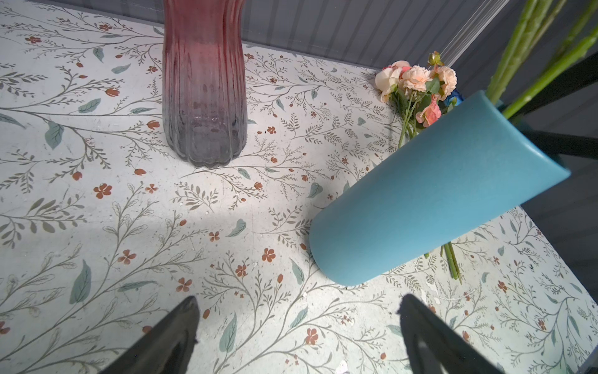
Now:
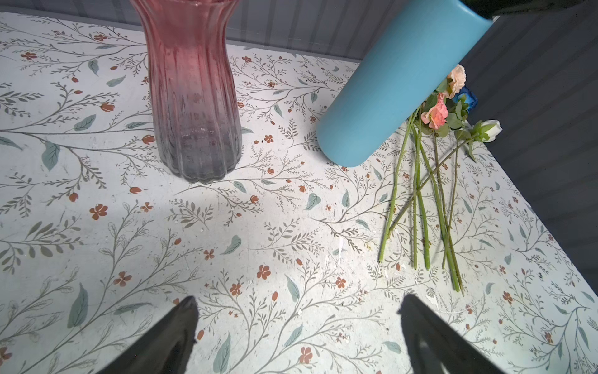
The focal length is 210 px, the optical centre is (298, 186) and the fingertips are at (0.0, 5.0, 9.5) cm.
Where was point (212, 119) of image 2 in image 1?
[223, 107]
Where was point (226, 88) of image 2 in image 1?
[237, 78]
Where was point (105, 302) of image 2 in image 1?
[109, 279]
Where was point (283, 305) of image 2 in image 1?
[289, 287]
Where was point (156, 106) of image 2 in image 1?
[168, 91]
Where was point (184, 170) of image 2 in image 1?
[191, 154]
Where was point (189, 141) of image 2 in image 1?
[199, 126]
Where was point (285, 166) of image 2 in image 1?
[288, 156]
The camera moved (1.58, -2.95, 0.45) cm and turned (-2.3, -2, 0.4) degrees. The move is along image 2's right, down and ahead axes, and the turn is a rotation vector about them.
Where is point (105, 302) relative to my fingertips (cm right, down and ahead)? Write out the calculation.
In image 1: (109, 279)
Lens distortion: small
Without the rotation = (109, 279) rotated by (2.3, 2, -0.4) degrees = (125, 268)
Parallax in y = 268 − 302 = -34 px
Pixels from centre = 268 − 186 = 82 px
Depth = (focal length × move down − pixels from centre × move ahead) ÷ parallax = (210 × (-2.95) − 82 × 0.45) ÷ (-34) = (-619.5 − 36.9) ÷ (-34) = -656.4 ÷ (-34) = 19.3 cm
Right of the camera ≈ -17.9 cm
Down from the camera ≈ 10.0 cm
From the fingertips = (right, down, depth) − fingertips = (-17.9, 10.0, 19.3) − (0.0, 5.0, 9.5) = (-17.9, 5.0, 9.8) cm
Is that point where the fingertips would close? no
